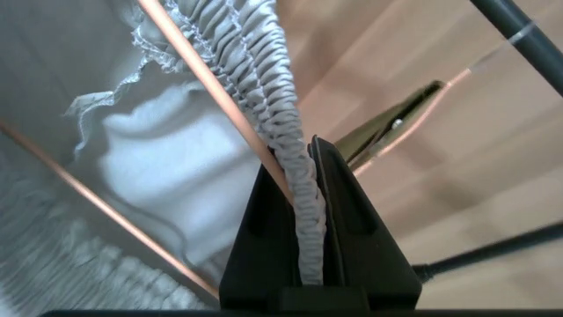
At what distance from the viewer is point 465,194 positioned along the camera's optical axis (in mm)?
684

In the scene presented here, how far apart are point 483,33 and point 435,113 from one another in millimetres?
158

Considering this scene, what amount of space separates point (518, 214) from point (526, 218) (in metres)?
0.023

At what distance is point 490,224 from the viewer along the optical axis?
28.53 inches

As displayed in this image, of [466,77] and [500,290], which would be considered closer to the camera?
[466,77]

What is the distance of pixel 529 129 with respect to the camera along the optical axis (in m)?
0.528

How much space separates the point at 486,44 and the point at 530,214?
45.6 cm

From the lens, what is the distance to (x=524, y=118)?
515 mm

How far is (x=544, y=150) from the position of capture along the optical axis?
0.551 metres

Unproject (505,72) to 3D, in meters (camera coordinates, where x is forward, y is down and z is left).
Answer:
(0.479, -0.145, -0.381)

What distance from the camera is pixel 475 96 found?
0.520 meters

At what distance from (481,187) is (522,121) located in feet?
0.631

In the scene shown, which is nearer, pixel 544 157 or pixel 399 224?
pixel 544 157

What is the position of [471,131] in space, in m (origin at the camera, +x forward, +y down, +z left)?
(0.563, -0.053, -0.381)

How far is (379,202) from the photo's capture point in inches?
31.18

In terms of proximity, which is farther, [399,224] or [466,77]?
[399,224]

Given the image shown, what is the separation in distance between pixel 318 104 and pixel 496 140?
0.382m

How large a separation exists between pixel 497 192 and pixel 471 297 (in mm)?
471

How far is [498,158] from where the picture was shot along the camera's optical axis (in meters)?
0.592

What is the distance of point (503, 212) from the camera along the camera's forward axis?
68.7cm

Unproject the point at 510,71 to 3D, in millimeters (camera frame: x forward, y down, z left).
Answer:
(474, -145, -387)
